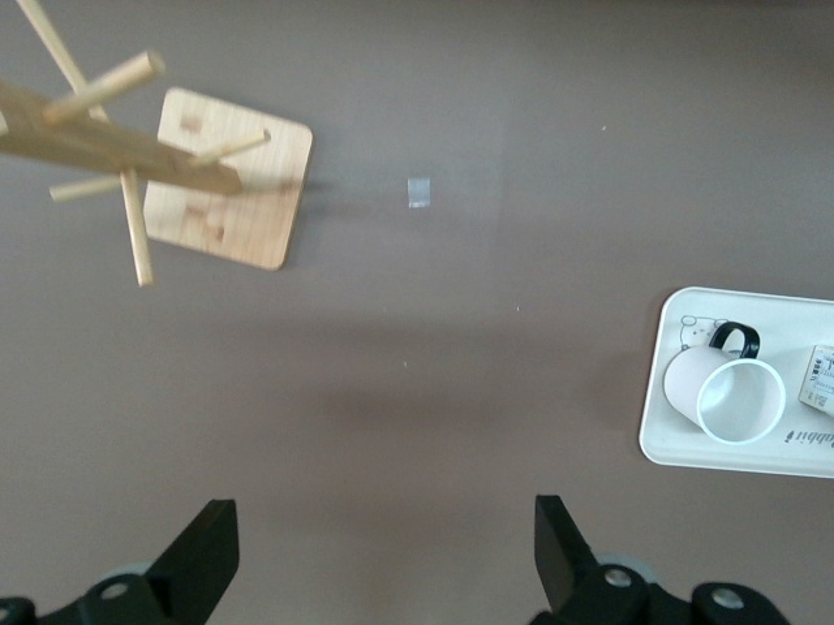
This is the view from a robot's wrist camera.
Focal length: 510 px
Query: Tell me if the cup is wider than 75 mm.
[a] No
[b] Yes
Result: b
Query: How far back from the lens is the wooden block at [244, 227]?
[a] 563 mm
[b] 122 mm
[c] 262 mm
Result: a
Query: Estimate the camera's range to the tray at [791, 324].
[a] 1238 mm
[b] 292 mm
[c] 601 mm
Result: c
